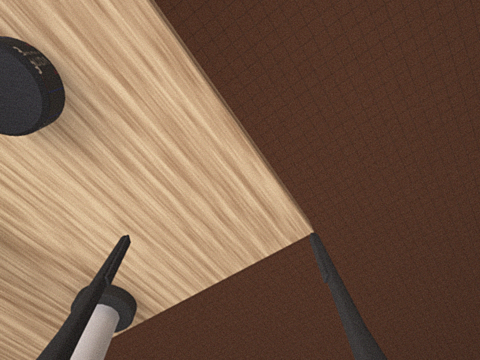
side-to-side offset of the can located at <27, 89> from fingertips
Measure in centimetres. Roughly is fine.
left 17 centimeters

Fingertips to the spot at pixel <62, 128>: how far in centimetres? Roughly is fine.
24 centimeters

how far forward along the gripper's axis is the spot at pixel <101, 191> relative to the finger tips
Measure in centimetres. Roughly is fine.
16 centimeters

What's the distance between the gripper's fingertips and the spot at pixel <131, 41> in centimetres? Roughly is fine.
21 centimeters

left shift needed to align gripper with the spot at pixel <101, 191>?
yep

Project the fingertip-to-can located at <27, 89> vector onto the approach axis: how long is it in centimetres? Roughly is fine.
13 centimeters

